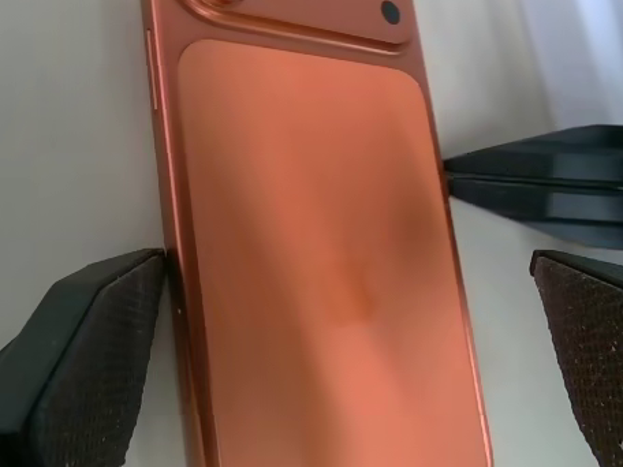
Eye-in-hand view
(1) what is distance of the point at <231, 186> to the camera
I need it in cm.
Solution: Depth: 9.9cm.
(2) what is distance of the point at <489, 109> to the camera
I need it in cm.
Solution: Depth: 17.4cm.
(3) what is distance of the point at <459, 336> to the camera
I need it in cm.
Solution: Depth: 13.0cm.
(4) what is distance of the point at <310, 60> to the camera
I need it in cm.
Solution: Depth: 11.5cm.
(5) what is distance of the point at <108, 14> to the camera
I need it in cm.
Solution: Depth: 10.2cm.
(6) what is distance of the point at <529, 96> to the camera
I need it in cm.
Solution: Depth: 18.8cm.
